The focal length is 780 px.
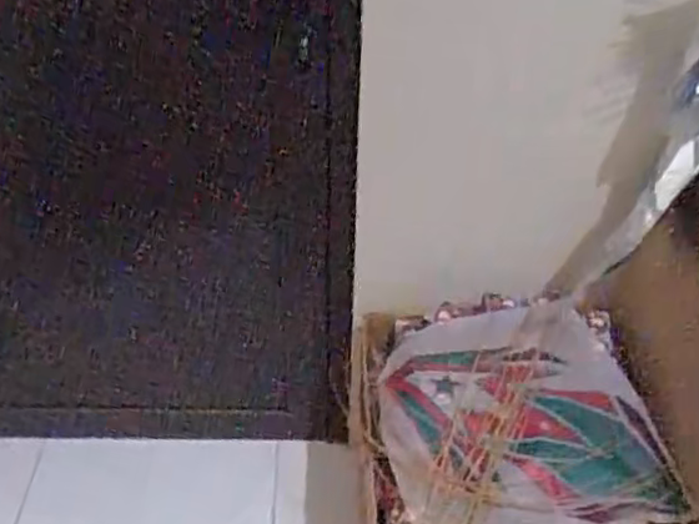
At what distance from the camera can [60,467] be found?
5.708 ft

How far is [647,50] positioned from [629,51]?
2.8cm

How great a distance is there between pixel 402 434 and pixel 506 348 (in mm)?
233

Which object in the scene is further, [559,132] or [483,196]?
[483,196]

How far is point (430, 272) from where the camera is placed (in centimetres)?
160.1

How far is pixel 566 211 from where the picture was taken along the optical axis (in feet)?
4.579

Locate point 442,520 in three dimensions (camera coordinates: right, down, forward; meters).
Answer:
(0.127, 0.353, 1.063)

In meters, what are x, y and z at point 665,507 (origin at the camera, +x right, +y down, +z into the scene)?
(0.428, 0.331, 1.045)

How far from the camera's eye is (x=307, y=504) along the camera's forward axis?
1565 mm

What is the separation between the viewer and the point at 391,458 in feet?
3.714

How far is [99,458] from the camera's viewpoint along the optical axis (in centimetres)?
173.2

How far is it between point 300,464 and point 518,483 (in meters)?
0.665

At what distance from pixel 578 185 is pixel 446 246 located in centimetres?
30.9

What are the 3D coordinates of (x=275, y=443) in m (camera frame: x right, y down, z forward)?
(-0.160, 0.394, 1.704)

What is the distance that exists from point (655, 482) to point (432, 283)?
2.149ft

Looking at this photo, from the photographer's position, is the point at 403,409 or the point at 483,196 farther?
the point at 483,196

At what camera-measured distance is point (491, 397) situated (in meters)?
1.183

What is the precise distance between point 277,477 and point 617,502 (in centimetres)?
78.6

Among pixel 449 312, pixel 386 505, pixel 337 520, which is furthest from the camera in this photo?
pixel 337 520

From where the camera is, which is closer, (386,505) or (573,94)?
(386,505)

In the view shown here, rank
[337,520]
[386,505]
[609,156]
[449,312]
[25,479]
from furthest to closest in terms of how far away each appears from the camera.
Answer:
[25,479]
[337,520]
[449,312]
[609,156]
[386,505]

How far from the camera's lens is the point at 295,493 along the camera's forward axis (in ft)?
5.215

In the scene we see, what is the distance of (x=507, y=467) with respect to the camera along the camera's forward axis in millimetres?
1098
